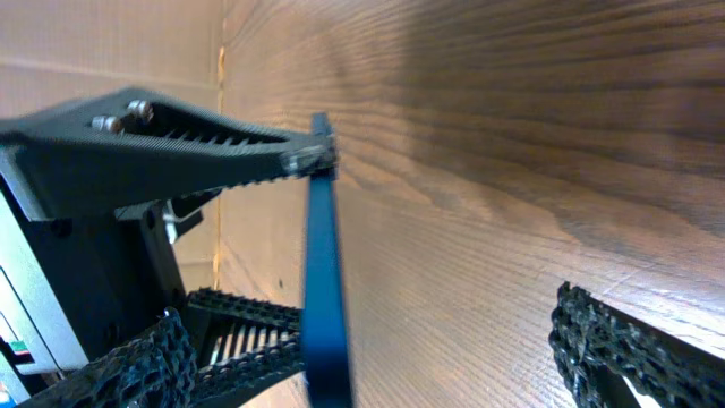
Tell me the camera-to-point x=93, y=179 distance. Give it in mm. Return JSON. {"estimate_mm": 83}
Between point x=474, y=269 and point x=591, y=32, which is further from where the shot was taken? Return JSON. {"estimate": "point x=474, y=269"}
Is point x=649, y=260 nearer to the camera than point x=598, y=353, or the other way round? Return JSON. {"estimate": "point x=598, y=353"}
